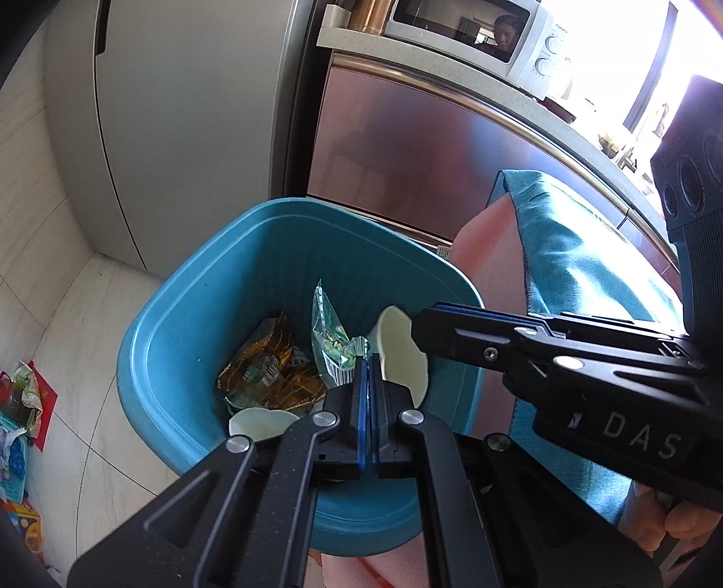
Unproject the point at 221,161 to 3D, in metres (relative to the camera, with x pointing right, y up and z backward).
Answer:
(-0.273, 0.247, -0.437)

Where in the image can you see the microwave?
(470, 35)

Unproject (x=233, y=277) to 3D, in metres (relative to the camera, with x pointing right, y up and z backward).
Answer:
(-0.099, 0.011, -0.193)

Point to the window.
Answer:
(633,54)

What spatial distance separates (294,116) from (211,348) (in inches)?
17.11

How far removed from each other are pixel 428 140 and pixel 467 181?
4.55 inches

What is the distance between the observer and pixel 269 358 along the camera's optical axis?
0.875ft

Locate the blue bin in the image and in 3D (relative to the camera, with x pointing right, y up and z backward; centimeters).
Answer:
(270, 271), at (-8.1, 1.8, -23.1)

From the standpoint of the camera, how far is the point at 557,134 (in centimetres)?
36.3

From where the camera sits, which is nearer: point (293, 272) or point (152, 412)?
point (152, 412)

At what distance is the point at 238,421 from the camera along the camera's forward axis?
0.212 meters

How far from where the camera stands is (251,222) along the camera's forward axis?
186 millimetres

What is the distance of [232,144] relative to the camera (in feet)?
1.342

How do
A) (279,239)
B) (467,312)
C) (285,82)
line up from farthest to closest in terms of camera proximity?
(285,82)
(279,239)
(467,312)

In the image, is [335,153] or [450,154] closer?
[450,154]

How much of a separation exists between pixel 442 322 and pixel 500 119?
1.543 ft

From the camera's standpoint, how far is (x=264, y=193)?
48.9cm

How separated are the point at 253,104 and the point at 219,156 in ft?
0.439

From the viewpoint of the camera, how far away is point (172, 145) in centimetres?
40.7

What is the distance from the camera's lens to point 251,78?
0.310 m
